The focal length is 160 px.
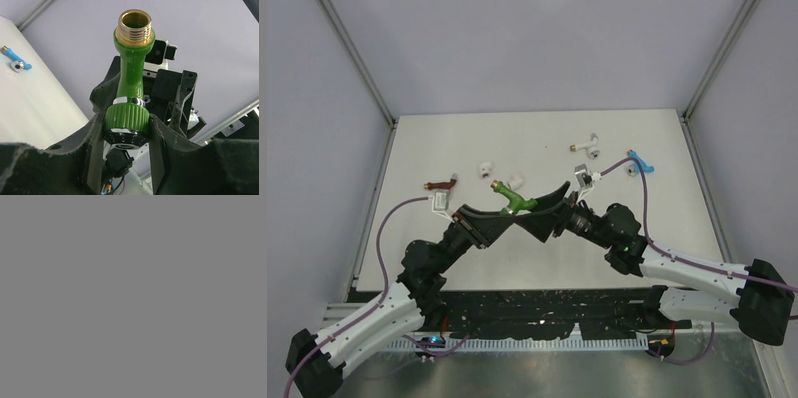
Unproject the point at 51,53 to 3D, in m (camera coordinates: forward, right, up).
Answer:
(0.822, -0.408, 0.236)

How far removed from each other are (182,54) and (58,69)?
63.5 centimetres

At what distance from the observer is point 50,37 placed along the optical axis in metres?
0.812

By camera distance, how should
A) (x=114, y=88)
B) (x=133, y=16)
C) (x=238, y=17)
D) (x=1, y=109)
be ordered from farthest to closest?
1. (x=238, y=17)
2. (x=1, y=109)
3. (x=114, y=88)
4. (x=133, y=16)

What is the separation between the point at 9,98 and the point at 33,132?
0.117m

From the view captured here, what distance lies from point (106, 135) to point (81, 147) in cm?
4.8

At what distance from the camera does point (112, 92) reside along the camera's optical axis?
20.8 centimetres

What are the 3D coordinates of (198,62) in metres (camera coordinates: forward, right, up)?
(0.772, 0.335, 0.175)

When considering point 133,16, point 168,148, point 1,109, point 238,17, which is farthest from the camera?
point 238,17

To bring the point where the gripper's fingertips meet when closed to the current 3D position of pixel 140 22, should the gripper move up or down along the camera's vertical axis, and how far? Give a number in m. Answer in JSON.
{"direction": "up", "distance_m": 0.068}

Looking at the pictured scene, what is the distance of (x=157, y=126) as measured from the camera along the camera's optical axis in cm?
11.1

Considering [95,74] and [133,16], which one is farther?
[95,74]

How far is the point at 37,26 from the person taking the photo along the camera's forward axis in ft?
2.659

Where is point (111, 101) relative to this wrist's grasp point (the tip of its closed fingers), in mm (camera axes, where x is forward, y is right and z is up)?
(60, -21, 14)

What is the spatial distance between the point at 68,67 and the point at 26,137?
0.490 metres

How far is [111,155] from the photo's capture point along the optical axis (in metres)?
0.512

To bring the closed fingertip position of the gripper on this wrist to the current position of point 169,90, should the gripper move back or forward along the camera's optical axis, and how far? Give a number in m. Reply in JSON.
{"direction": "forward", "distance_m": 0.091}

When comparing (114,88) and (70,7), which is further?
(70,7)

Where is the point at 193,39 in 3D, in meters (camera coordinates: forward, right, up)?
(0.762, 0.307, 0.281)

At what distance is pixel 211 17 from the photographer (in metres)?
0.742

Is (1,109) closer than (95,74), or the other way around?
(1,109)

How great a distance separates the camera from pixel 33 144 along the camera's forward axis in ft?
1.385

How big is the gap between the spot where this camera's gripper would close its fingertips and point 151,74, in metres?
0.132

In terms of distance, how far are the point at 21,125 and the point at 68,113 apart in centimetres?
24.0

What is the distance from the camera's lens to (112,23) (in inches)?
30.79

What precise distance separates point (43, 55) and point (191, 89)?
84.0cm

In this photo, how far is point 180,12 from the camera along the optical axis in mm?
750
